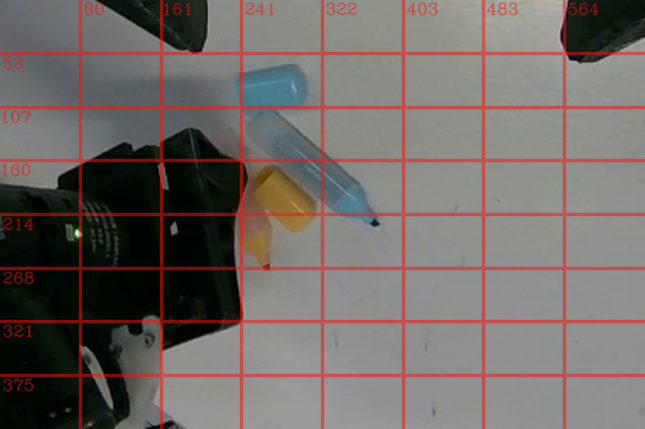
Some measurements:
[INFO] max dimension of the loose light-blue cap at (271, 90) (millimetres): 44
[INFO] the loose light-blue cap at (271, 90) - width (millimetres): 26
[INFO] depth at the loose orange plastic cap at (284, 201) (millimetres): 424
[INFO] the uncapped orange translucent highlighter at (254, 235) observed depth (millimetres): 441
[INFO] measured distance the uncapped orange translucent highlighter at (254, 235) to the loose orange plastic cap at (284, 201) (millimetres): 37
